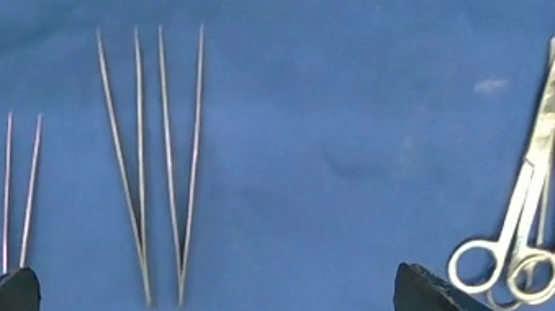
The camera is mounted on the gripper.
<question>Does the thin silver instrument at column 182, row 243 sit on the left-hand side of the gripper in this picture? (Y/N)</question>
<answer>Y</answer>
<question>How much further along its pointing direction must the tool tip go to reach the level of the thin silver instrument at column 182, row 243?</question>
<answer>About 9.6 cm</answer>
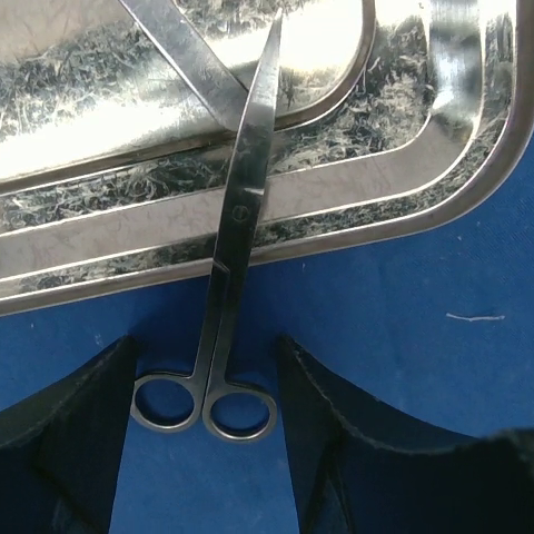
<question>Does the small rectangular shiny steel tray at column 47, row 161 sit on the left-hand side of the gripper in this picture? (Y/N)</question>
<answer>Y</answer>
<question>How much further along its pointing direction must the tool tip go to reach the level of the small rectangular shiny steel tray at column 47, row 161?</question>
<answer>About 2.9 cm</answer>
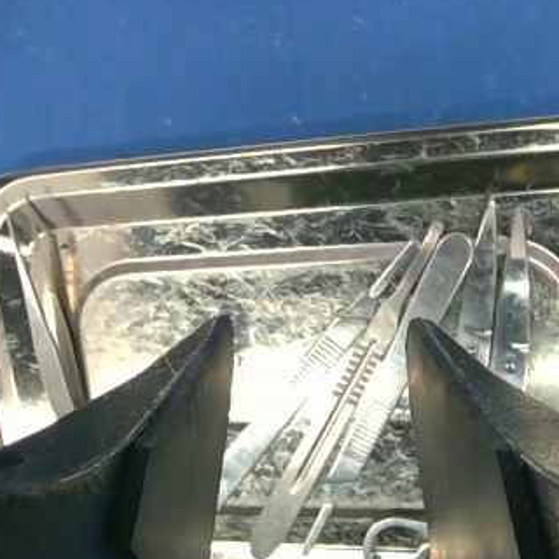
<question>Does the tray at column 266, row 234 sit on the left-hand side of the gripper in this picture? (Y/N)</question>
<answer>Y</answer>
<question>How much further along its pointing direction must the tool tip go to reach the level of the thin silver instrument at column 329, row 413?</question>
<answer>About 2.3 cm</answer>
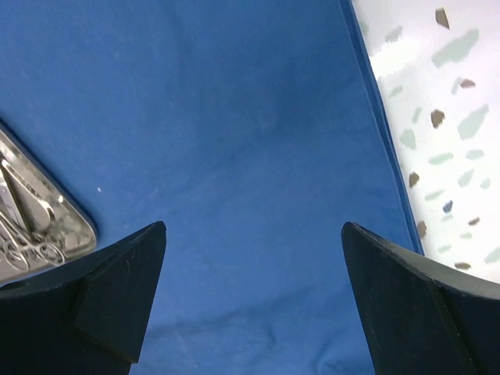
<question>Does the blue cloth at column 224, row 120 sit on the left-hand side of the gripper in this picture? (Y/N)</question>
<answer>Y</answer>
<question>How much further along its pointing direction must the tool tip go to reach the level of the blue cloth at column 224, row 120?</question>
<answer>About 9.3 cm</answer>
